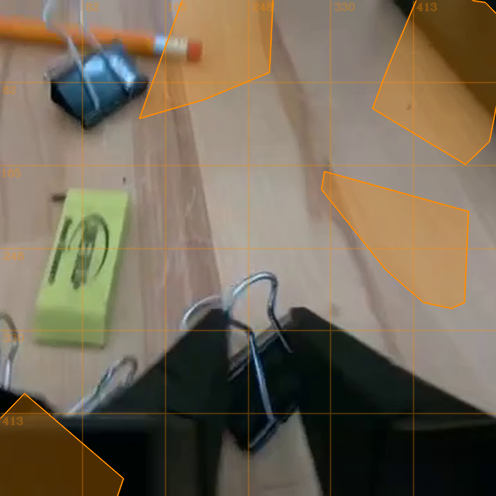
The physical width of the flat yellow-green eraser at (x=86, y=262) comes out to 20 millimeters.
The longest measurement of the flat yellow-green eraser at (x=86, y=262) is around 49 millimeters.
